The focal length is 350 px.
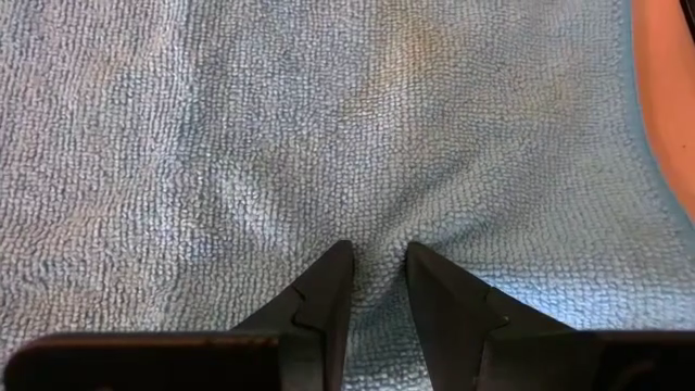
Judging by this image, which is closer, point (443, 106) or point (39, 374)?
point (39, 374)

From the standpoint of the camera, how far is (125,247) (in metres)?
0.092

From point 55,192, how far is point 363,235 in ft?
0.275

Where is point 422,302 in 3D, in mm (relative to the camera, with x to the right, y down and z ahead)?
(18, 26, 88)

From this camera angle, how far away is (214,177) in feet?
0.324

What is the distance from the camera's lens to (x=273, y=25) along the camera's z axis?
0.112 metres

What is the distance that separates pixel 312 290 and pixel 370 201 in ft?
0.123

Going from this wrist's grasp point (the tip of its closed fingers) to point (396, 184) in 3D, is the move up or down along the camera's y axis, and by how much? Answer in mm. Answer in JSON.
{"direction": "up", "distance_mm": 23}

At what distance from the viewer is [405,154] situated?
10.7 centimetres

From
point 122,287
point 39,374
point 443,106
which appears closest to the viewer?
point 39,374

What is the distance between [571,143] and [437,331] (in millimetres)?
80

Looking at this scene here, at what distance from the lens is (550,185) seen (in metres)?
0.111

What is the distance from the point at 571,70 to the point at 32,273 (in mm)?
173

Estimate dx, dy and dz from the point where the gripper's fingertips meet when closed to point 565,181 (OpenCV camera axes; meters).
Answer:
(0.058, -0.024, 0.002)

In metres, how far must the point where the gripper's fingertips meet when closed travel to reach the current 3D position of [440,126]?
0.046

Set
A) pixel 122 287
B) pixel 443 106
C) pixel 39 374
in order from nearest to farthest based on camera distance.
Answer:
pixel 39 374, pixel 122 287, pixel 443 106

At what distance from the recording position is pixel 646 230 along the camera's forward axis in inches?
4.08

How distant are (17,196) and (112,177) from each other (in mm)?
23

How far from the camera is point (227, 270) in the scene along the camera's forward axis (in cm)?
9.4

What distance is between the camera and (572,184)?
0.111 m

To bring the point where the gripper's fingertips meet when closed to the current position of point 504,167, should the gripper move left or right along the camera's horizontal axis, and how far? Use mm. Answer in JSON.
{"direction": "right", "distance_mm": 38}

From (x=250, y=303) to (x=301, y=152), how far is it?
0.045 metres

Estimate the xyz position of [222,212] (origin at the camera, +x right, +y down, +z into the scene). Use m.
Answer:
(-0.035, 0.004, 0.097)

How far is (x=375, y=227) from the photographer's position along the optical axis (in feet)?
0.331

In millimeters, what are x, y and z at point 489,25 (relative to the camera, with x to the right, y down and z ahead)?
(48, -60, 121)

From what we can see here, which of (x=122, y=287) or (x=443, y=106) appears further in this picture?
(x=443, y=106)
